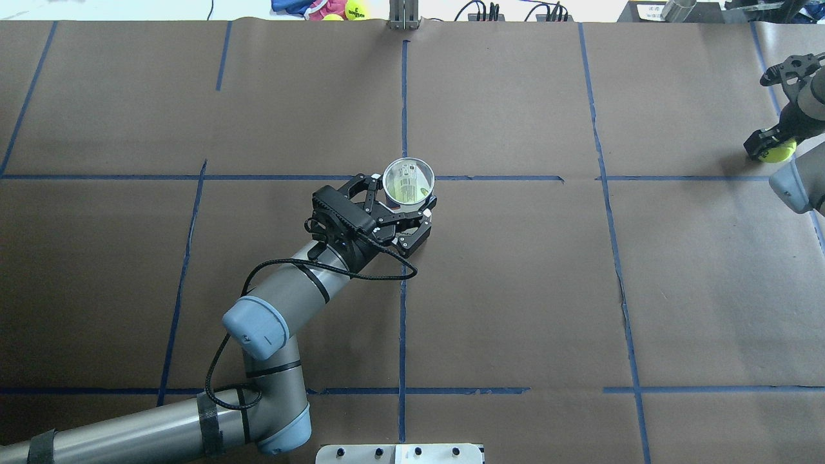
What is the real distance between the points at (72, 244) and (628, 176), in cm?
107.7
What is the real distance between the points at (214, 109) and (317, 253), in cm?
55.8
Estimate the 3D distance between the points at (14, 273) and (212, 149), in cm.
41.0
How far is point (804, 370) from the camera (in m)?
0.772
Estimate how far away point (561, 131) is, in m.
0.941
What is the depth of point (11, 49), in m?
0.992
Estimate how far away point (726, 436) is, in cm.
73.7
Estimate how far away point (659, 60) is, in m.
1.005
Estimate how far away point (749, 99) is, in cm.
97.4
